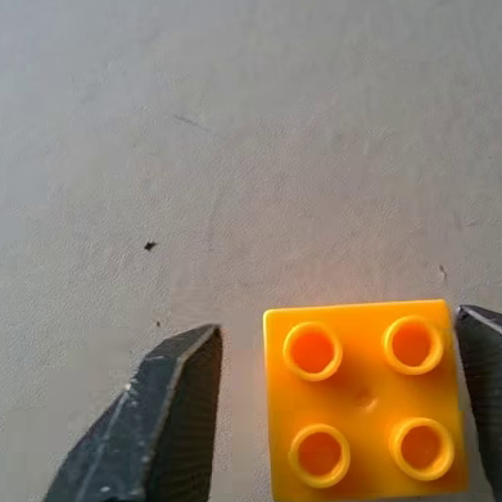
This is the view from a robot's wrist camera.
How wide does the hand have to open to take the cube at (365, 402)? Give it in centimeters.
Around 3.5 centimeters
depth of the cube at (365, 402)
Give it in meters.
Around 0.091 meters
